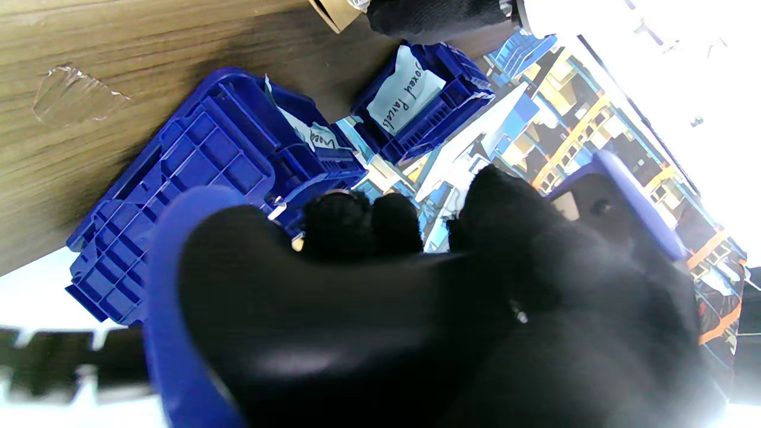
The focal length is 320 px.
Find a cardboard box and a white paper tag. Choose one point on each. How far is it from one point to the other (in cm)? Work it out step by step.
Cardboard box: pixel (342, 16), depth ≈ 31.1 cm
White paper tag: pixel (413, 85), depth ≈ 54.4 cm
Gap in the image plane ≈ 9.1 cm
Depth gap = 54.4 - 31.1 = 23.3 cm
Distance = √(gap in the image plane² + depth gap²) = √(9.1² + 23.3²) = 25.0 cm
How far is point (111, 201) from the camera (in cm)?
30.1
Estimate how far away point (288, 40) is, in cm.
35.1
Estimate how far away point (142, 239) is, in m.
0.307
